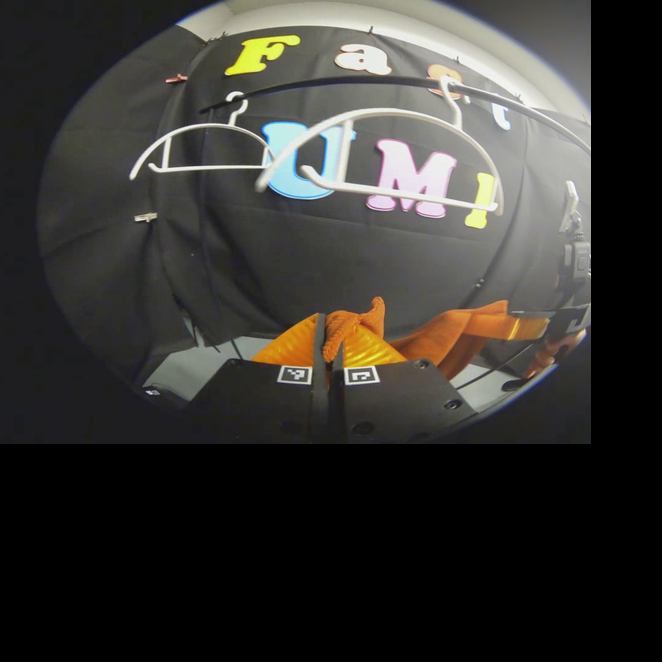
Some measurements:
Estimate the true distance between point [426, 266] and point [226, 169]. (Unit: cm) 97.6 centimetres.
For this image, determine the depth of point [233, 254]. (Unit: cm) 80.6 centimetres.
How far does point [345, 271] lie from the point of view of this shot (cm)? 77.6 centimetres.
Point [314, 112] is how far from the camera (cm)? 61.6 centimetres.
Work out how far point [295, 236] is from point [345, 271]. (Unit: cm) 26.8 centimetres.
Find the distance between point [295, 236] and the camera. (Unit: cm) 74.6 centimetres.
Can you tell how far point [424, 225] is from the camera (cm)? 67.3 centimetres.
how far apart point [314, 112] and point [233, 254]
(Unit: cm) 71.5 centimetres.
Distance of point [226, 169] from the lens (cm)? 69.2 centimetres.
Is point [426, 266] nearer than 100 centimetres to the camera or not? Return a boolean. True
